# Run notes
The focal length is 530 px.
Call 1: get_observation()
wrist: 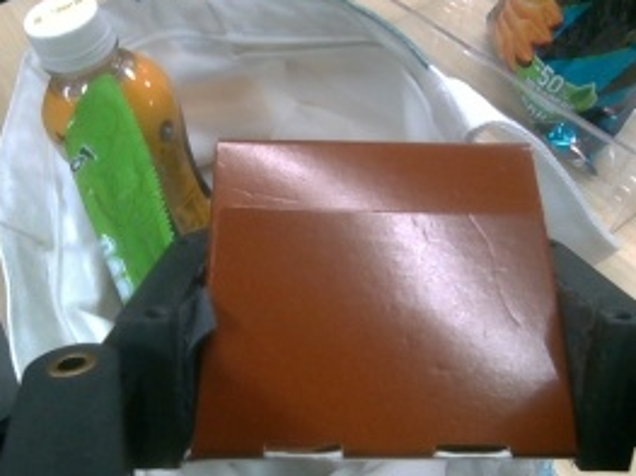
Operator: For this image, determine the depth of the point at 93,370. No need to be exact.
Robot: 63 millimeters
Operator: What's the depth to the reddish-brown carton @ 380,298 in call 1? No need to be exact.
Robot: 82 millimeters
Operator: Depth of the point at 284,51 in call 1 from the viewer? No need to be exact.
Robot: 264 millimeters
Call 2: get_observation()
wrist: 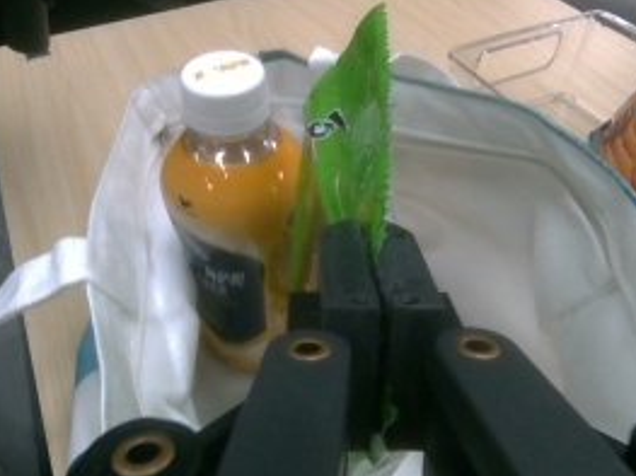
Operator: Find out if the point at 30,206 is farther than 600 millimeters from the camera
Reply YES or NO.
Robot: NO
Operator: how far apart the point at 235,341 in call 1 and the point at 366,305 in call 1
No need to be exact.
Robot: 21 millimeters
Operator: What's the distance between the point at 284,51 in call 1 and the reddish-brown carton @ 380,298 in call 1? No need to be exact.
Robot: 211 millimeters
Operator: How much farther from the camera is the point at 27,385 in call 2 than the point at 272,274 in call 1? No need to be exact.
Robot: 241 millimeters
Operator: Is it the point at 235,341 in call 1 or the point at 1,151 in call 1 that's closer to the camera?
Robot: the point at 235,341 in call 1
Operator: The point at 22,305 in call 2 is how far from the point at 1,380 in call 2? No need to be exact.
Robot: 166 millimeters
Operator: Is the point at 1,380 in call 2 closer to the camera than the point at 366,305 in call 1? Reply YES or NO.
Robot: NO
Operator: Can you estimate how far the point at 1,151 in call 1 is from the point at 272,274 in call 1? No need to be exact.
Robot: 226 millimeters
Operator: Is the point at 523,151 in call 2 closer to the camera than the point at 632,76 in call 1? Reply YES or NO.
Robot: YES
